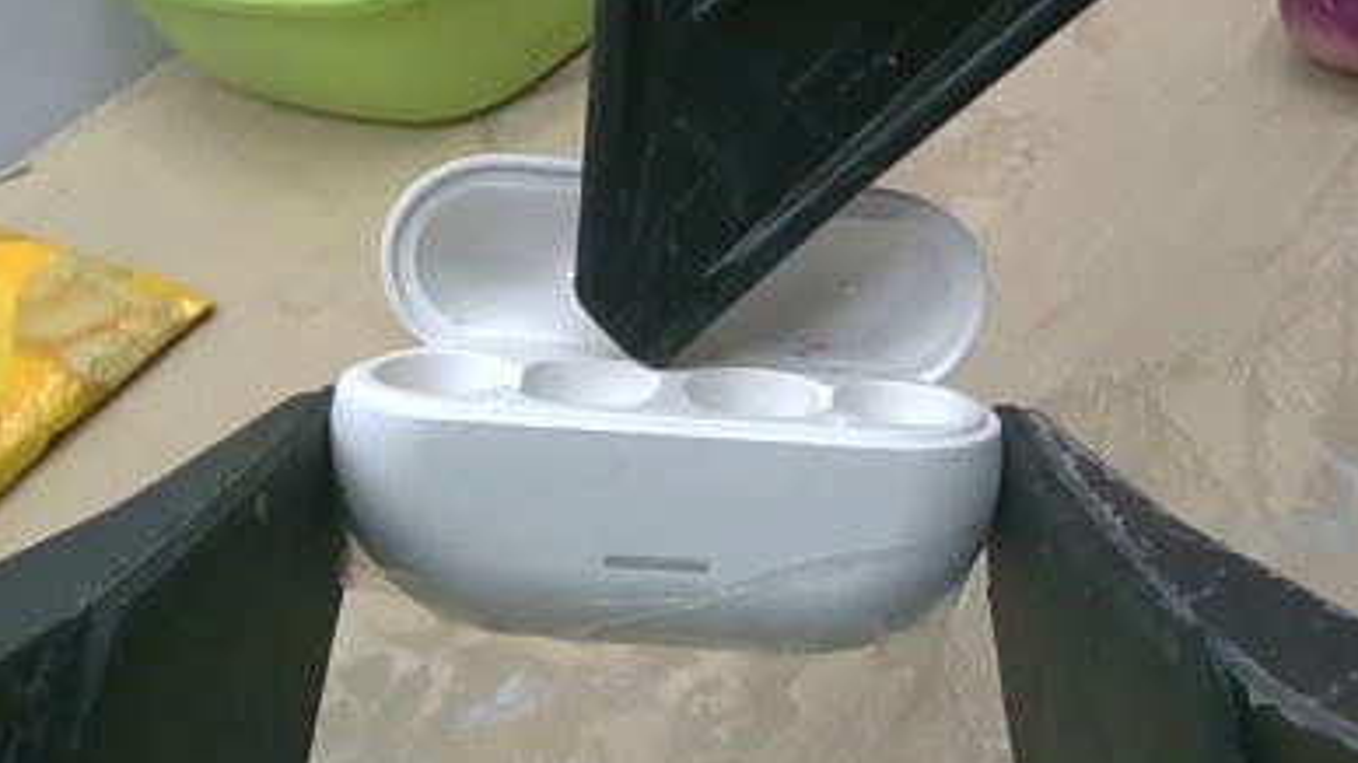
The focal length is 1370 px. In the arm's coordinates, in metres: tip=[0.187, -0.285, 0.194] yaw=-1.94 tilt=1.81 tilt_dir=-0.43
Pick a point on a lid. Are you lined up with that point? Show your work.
Lid: at (887, 288)
Going straight down, the gripper lands at: (667, 453)
Offset right in the image ≈ 0.026 m
Offset up in the image ≈ 0.012 m
Image right, in the arm's axes = (cos(yaw), sin(yaw)) = (cos(-1.94), sin(-1.94)) = (-0.361, -0.933)
Image up, in the arm's axes = (-sin(yaw), cos(yaw)) = (0.933, -0.361)
Move = offset right × image right + offset up × image up = 0.026 × (-0.361, -0.933) + 0.012 × (0.933, -0.361) = (0.002, -0.029) m
Goal = tip + move = (0.187, -0.285) + (0.002, -0.029) = (0.189, -0.314) m
Distance to move = √(0.002² + (-0.029)²) = 0.029 m
Lined up (within 0.02 m)? 0.029 ≥ 0.02, so no
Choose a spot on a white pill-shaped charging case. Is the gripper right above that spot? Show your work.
White pill-shaped charging case: at (785, 495)
Going straight down, the gripper lands at: (667, 453)
Offset right in the image ≈ 0.014 m
Offset up in the image ≈ -0.018 m
Image right, in the arm's axes = (cos(yaw), sin(yaw)) = (cos(-1.94), sin(-1.94)) = (-0.361, -0.933)
Image up, in the arm's axes = (-sin(yaw), cos(yaw)) = (0.933, -0.361)
Move = offset right × image right + offset up × image up = 0.014 × (-0.361, -0.933) + (-0.018) × (0.933, -0.361) = (-0.022, -0.007) m
Goal = tip + move = (0.187, -0.285) + (-0.022, -0.007) = (0.165, -0.292) m
Distance to move = √((-0.022)² + (-0.007)²) = 0.023 m
Lined up (within 0.02 m)? 0.023 ≥ 0.02, so no
